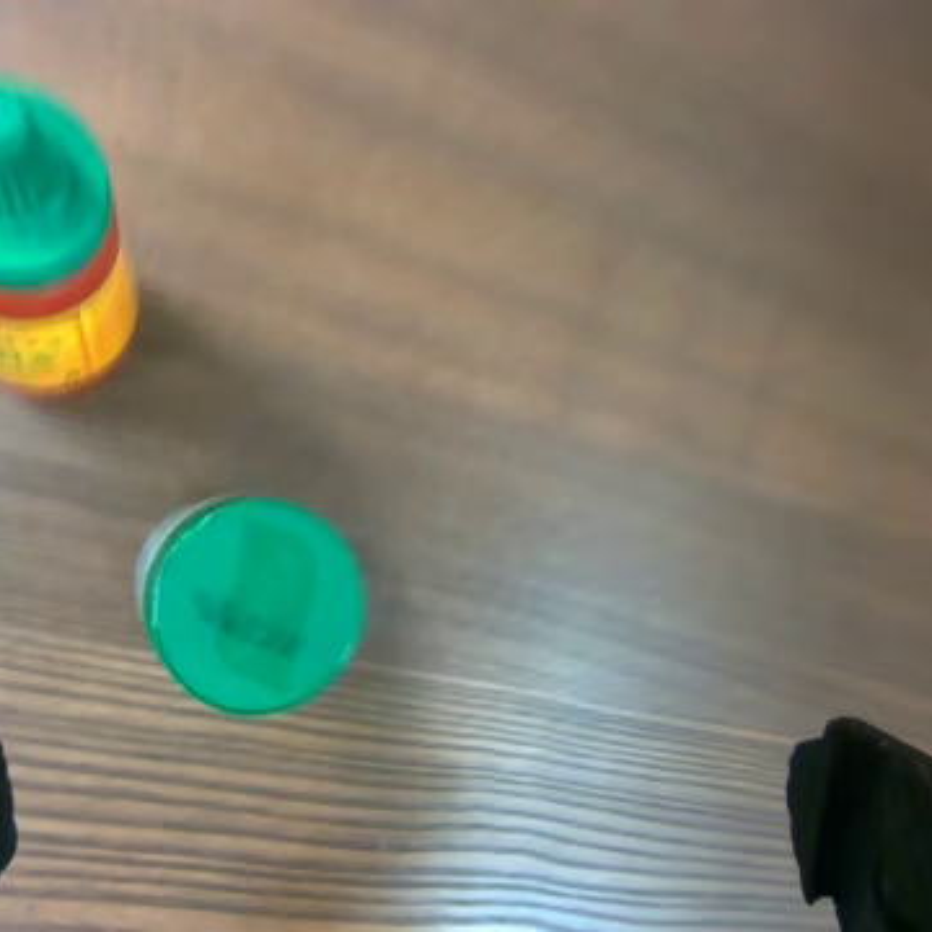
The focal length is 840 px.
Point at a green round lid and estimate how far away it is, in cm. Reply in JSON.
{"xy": [252, 586], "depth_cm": 25.2}
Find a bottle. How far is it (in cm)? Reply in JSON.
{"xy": [1, 164], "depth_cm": 15.8}
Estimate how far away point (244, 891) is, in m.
0.329
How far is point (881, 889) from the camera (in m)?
0.085
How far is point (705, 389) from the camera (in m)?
0.413
